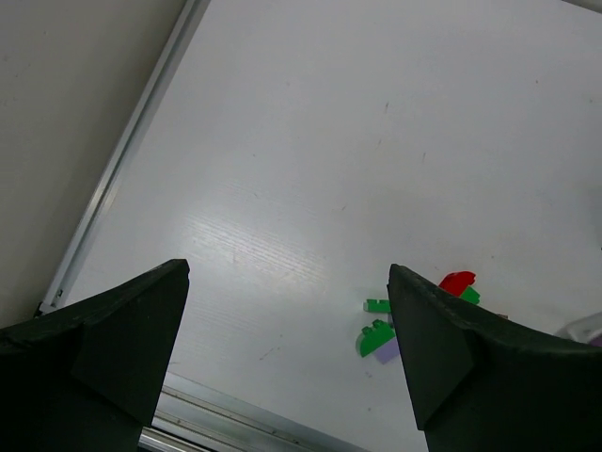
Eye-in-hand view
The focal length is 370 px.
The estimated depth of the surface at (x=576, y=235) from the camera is 19.4 in.
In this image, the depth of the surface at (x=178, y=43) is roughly 21.4 in.
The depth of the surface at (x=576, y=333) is 10.1 in.
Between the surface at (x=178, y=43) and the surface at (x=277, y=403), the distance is 20.5 in.
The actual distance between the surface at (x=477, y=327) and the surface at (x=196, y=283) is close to 17.0 in.
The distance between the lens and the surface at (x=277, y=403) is 17.7 in.
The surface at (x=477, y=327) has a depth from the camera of 3.2 in.
